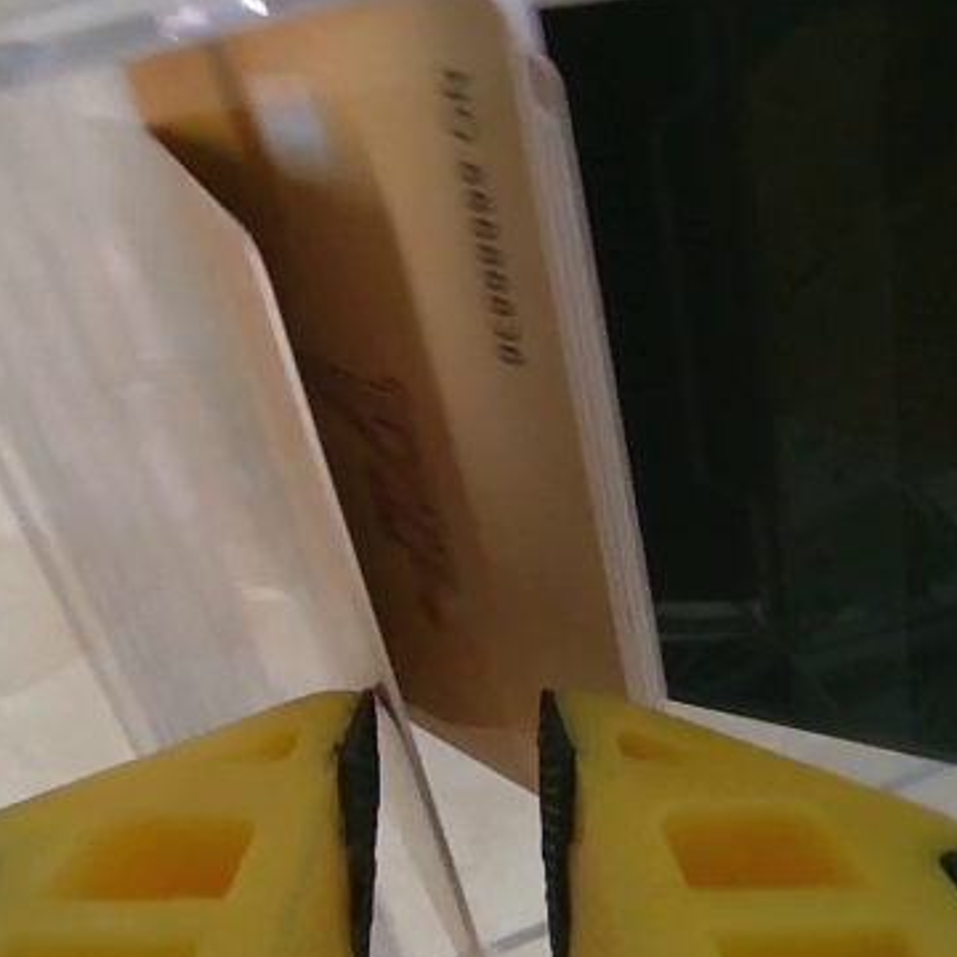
> From the camera's view, the gold credit card at (x=429, y=309) is not on which side of the black card at (x=774, y=336): left or right?
right
> Which way, left or right in the camera view, would the gold credit card at (x=429, y=309) need to slide to close the horizontal gap with the black card at (x=774, y=336)?
right
